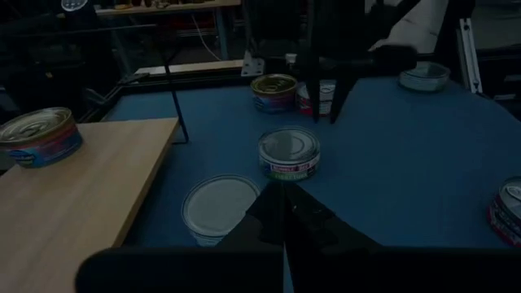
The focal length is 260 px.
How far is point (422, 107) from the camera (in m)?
0.462
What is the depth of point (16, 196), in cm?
29.1
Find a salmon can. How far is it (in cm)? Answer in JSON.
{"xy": [273, 86], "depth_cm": 50.1}
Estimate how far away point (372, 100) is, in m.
0.495
